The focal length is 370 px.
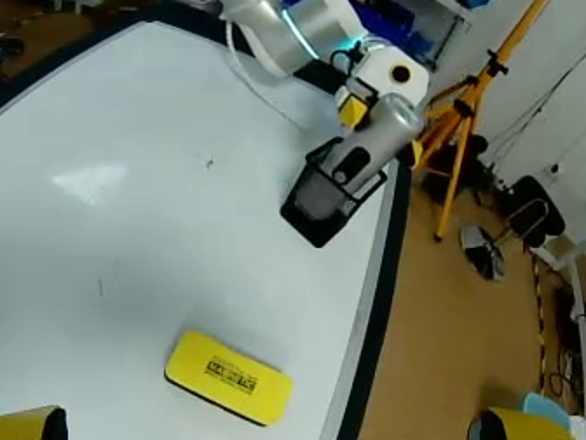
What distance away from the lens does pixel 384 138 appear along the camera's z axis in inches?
13.27

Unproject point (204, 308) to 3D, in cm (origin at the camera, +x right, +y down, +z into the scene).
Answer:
(-8.8, 8.7, 35.1)

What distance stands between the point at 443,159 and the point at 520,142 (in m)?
0.807

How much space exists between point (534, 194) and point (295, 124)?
1.357 m

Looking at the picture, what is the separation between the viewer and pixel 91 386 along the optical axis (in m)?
0.263

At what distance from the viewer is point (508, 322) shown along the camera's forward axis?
5.538 feet

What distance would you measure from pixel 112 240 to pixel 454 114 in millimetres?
1791

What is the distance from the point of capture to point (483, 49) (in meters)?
1.941

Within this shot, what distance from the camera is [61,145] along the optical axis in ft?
1.323

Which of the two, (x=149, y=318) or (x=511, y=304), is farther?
(x=511, y=304)

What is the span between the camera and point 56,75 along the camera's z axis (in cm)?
47.6

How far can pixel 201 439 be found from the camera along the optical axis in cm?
27.3

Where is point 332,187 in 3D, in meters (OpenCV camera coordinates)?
(0.041, -0.034, 0.386)

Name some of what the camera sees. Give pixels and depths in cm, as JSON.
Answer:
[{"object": "eraser", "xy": [229, 378], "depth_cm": 29.2}]

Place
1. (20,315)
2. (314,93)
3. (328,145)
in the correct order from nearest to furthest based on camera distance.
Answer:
(20,315) → (328,145) → (314,93)

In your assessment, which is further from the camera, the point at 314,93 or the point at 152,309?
the point at 314,93

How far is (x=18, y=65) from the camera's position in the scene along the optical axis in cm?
151.5

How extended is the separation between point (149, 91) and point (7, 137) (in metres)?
0.229
